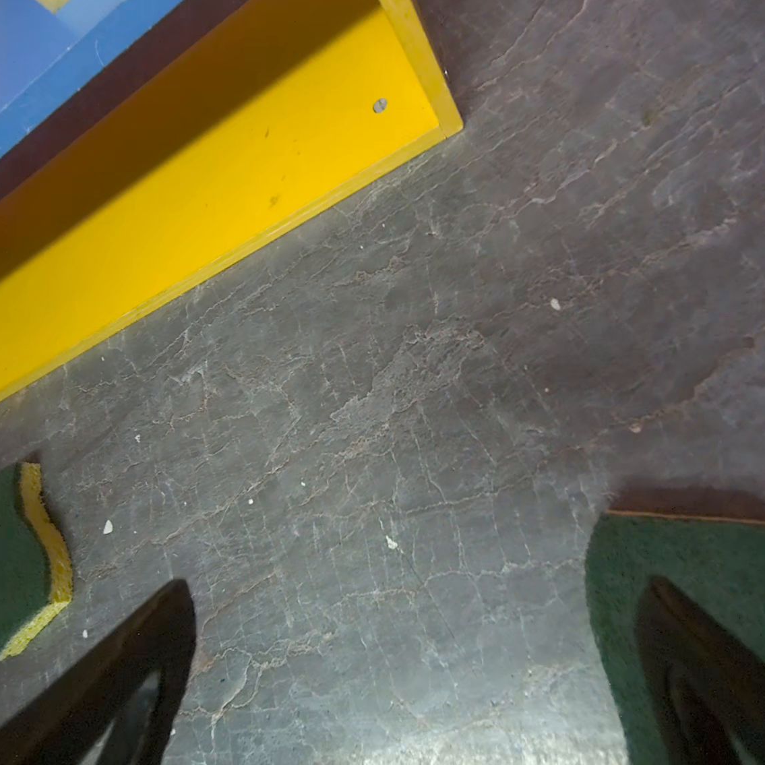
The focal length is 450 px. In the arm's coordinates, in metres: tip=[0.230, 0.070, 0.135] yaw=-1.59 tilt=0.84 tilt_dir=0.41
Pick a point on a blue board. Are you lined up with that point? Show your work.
Blue board: pixel (23, 58)
Where the gripper would land if it went straight down: (530, 549)
Offset right in the image ≈ -0.168 m
Offset up in the image ≈ 0.183 m
Image right, in the arm's axes = (cos(yaw), sin(yaw)) = (cos(-1.59), sin(-1.59)) = (-0.019, -1.000)
Image up, in the arm's axes = (-sin(yaw), cos(yaw)) = (1.000, -0.019)
Move = offset right × image right + offset up × image up = -0.168 × (-0.019, -1.000) + 0.183 × (1.000, -0.019) = (0.186, 0.165) m
New position = tip + move = (0.230, 0.070) + (0.186, 0.165) = (0.416, 0.235) m
Length of the move = √(0.186² + 0.165²) = 0.249 m
Lined up (within 0.02 m)? 0.249 ≥ 0.02, so no
